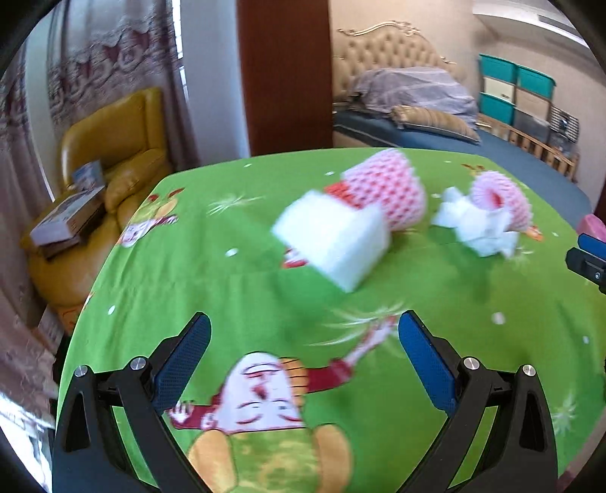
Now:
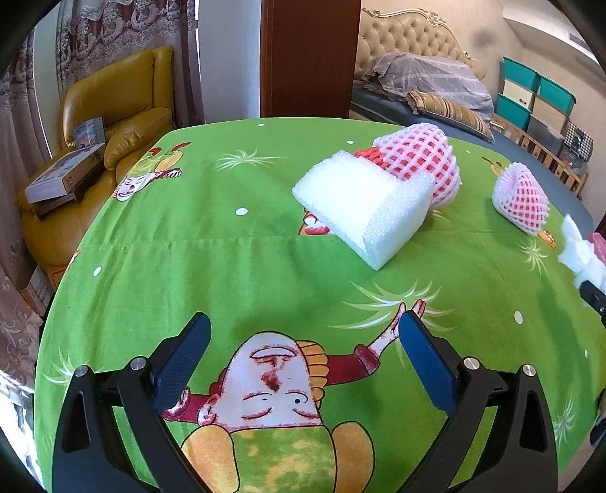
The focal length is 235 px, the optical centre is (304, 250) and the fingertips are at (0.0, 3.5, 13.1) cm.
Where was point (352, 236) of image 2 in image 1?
[321, 266]
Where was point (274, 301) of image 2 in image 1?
[260, 327]
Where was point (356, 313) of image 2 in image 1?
[330, 332]
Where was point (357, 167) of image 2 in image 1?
[322, 204]
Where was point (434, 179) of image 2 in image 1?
[398, 203]
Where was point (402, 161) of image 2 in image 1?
[367, 190]
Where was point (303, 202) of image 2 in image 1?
[281, 239]
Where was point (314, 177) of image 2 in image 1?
[288, 217]
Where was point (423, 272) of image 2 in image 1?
[394, 289]
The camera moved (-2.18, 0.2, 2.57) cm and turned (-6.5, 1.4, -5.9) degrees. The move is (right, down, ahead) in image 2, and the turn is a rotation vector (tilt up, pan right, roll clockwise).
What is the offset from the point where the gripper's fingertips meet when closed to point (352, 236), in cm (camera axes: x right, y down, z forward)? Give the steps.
In image 1: (321, 266)
Lens distortion: small
Without the rotation = (321, 266) rotated by (6.5, -1.4, 5.9) degrees = (315, 241)
Parallax in x = 315 - 352 = -37 px
Pixels from centre = 315 - 304 = 11 px
Depth = (focal length × move right - pixels from centre × move ahead) / parallax = (235 × (-2.18) - 11 × 2.57) / (-37) = (-512.3 - 28.27) / (-37) = -540.57 / (-37) = 14.6 cm
Right of the camera = (x - centre x) × depth / focal length = (352 - 304) × 14.6 / 235 = 3.0 cm
Down from the camera = (y - centre y) × depth / focal length = (236 - 250) × 14.6 / 235 = -0.9 cm
From the fingertips = (right, down, depth) - fingertips = (3.0, -0.9, 14.6) - (0.0, 3.5, 13.1) = (3.0, -4.4, 1.5) cm
If I closed now, would that point be between the fingertips? no
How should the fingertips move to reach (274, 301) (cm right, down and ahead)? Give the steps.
In image 1: (260, 327)
Lens distortion: too large to triangulate
Depth ≈ 14.0 cm
Right of the camera = (x - centre x) × depth / focal length = (274 - 304) × 14.0 / 235 = -1.8 cm
Down from the camera = (y - centre y) × depth / focal length = (301 - 250) × 14.0 / 235 = 3.0 cm
From the fingertips = (right, down, depth) - fingertips = (-1.8, 3.0, 14.0) - (0.0, 3.5, 13.1) = (-1.8, -0.5, 0.9) cm
If I closed now, would that point be between the fingertips? maybe
